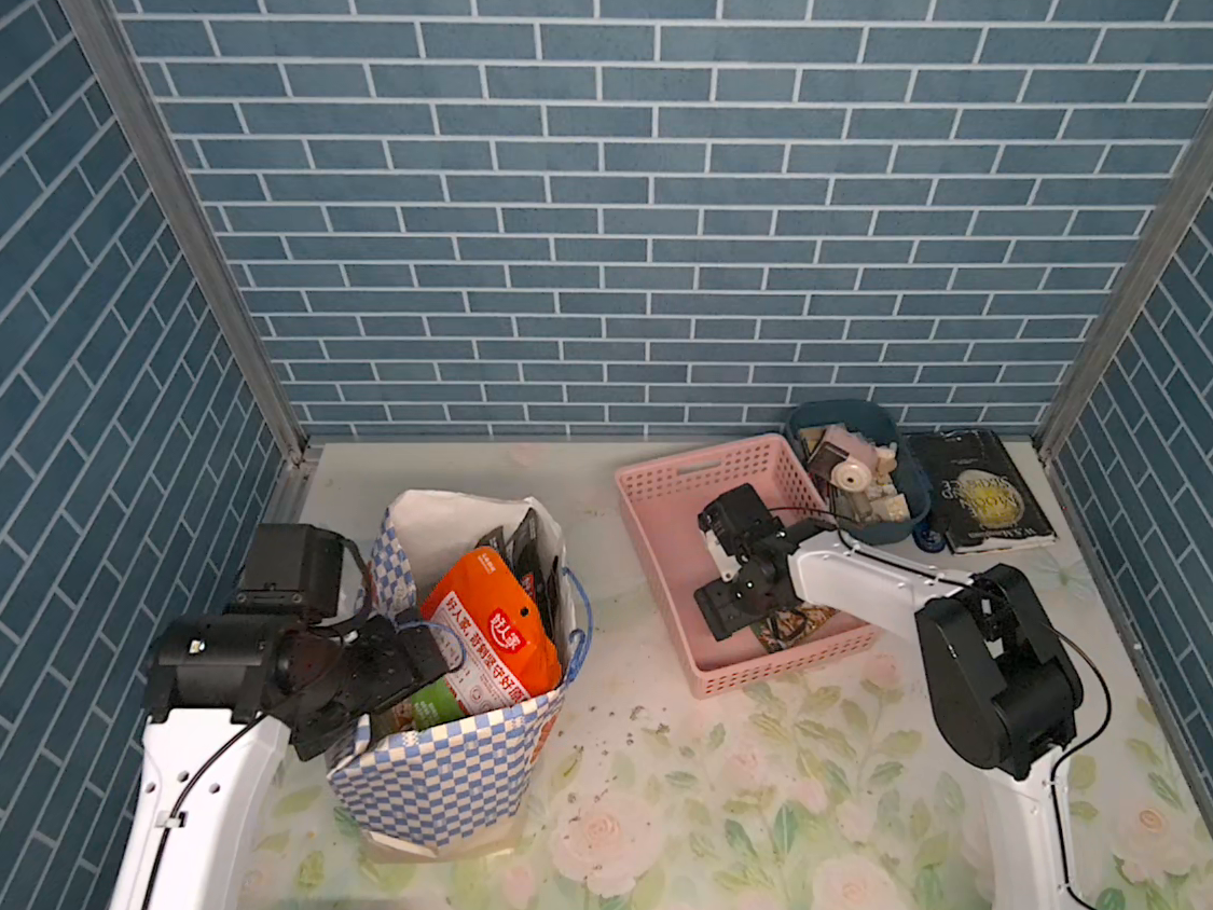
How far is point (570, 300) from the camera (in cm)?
107.8
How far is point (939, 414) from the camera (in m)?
1.245
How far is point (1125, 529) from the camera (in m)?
1.099
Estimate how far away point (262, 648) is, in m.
0.459
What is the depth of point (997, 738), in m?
0.560
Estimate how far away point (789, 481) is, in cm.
113.0
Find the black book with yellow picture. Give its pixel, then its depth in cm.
(977, 499), 114.5 cm
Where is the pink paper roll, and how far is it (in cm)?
(852, 477), 110.6 cm
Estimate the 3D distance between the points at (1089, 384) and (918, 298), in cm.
30.9
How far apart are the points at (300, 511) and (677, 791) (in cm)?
68.5
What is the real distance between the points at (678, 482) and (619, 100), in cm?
49.2
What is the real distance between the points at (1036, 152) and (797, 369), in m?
0.396
